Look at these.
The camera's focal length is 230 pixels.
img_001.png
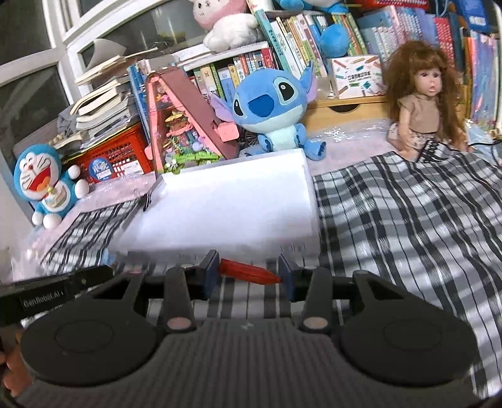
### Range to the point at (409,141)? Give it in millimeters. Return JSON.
{"result_mm": 356}

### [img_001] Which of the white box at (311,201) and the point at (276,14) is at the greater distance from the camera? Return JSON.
{"result": "point at (276,14)"}

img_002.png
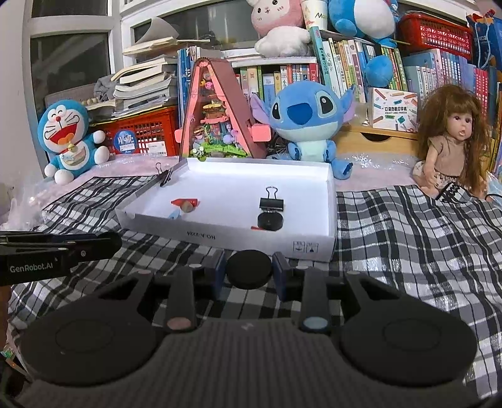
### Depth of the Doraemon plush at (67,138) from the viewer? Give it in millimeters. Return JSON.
{"result_mm": 498}

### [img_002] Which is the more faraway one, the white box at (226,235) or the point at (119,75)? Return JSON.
{"result": "point at (119,75)"}

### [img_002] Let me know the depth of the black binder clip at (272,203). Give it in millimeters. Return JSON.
{"result_mm": 326}

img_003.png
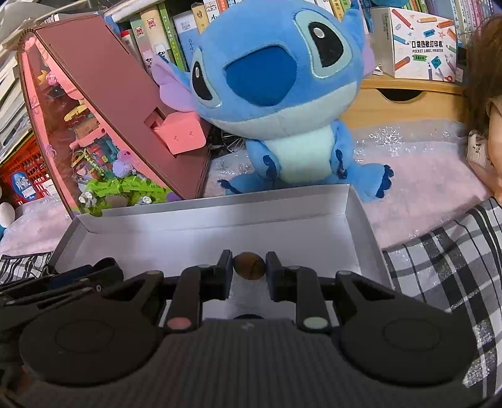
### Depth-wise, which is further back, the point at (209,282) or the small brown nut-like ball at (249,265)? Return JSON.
{"result": "small brown nut-like ball at (249,265)"}

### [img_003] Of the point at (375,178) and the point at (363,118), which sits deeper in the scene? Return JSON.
{"result": "point at (363,118)"}

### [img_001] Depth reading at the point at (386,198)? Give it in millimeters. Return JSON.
{"result_mm": 278}

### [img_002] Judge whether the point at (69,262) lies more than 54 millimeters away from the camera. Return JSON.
{"result": true}

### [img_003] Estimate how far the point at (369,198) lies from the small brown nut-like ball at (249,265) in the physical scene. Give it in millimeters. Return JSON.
{"result_mm": 121}

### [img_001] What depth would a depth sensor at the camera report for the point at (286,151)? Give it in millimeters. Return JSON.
{"result_mm": 417}

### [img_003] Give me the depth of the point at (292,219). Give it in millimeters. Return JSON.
{"result_mm": 196}

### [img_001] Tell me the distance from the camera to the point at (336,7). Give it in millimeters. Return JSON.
{"result_mm": 403}

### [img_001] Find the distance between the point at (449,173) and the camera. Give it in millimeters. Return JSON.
{"result_mm": 281}

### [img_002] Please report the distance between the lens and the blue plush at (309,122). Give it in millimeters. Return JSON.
{"result_mm": 393}

